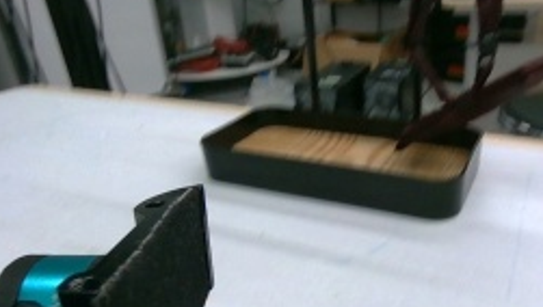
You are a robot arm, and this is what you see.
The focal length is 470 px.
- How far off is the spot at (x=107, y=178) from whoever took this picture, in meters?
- Around 0.400 meters.
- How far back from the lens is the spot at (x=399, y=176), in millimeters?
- Around 280 millimeters.
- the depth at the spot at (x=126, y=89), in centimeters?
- Around 231.7 centimeters.
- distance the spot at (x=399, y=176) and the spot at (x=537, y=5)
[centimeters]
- Around 117.9 centimeters.
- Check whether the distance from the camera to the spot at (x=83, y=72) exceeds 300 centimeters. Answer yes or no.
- No.
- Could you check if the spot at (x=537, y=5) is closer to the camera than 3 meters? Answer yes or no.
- Yes.
